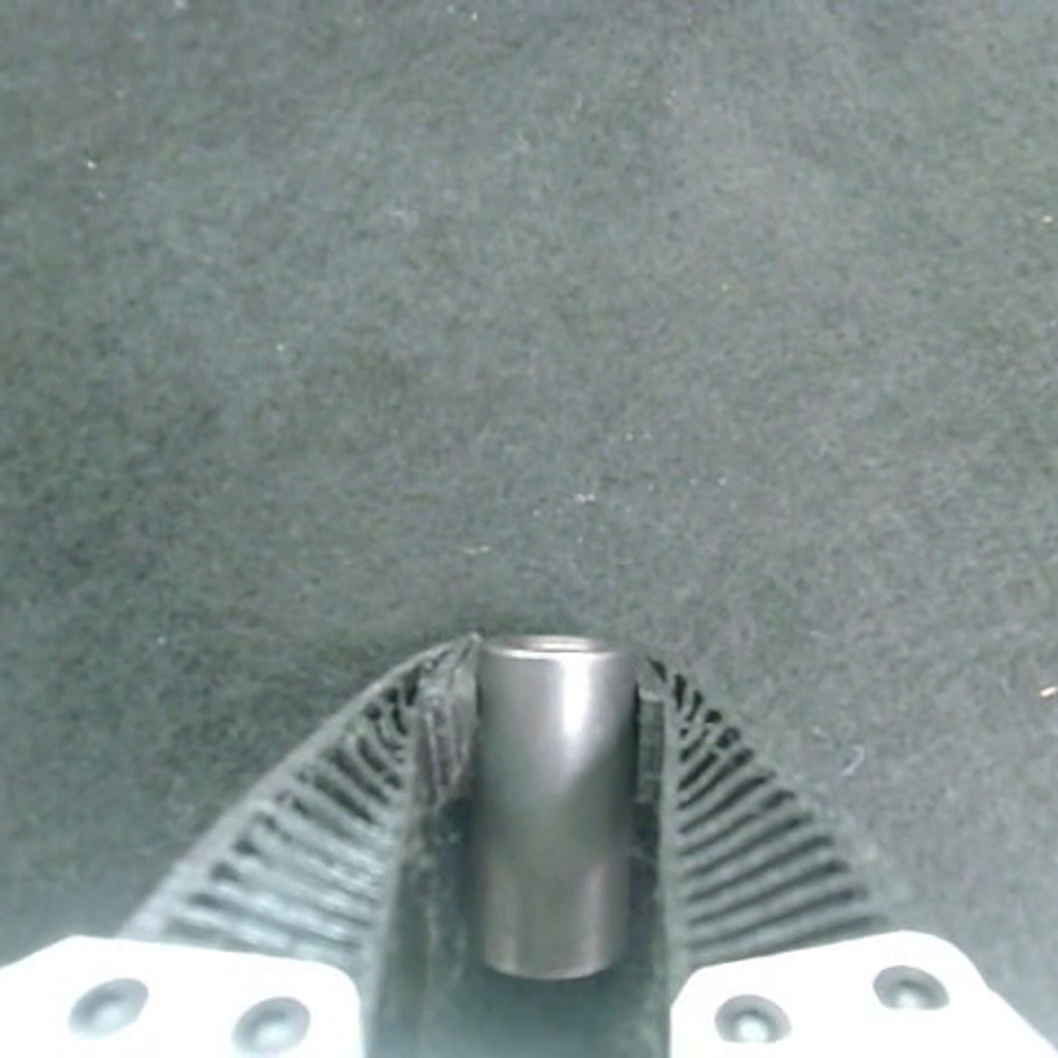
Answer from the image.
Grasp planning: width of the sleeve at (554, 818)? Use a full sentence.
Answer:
From the image, the width of the sleeve at (554, 818) is estimated at 17 millimeters.
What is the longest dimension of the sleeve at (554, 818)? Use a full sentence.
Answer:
The longest visible dimension of the sleeve at (554, 818) is 36 millimeters.
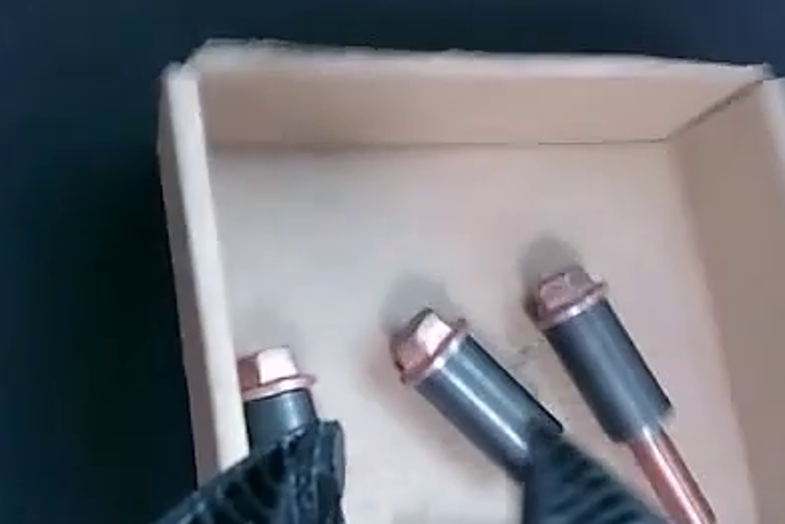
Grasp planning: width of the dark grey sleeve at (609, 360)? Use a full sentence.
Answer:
From the image, the width of the dark grey sleeve at (609, 360) is estimated at 19 millimeters.
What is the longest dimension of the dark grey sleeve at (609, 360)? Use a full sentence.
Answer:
The longest visible dimension of the dark grey sleeve at (609, 360) is 36 millimeters.
